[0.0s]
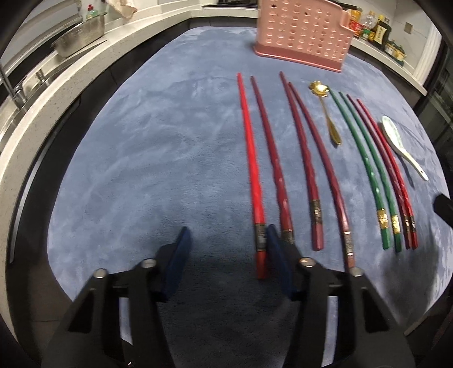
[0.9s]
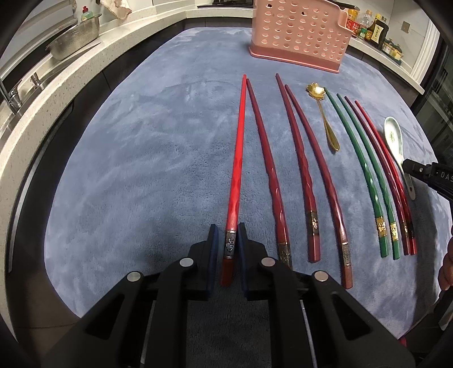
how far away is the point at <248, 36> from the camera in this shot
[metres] 0.313 m
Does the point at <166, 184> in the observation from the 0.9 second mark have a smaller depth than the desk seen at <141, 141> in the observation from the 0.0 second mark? Yes
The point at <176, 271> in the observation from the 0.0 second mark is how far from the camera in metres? 0.080 m
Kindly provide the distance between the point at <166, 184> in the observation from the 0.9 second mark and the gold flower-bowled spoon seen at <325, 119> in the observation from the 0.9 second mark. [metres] 0.190 m
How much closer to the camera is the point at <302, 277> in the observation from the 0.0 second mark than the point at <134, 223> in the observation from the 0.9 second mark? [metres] 0.057 m
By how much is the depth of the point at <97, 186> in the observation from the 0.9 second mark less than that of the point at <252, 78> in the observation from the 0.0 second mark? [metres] 0.069 m
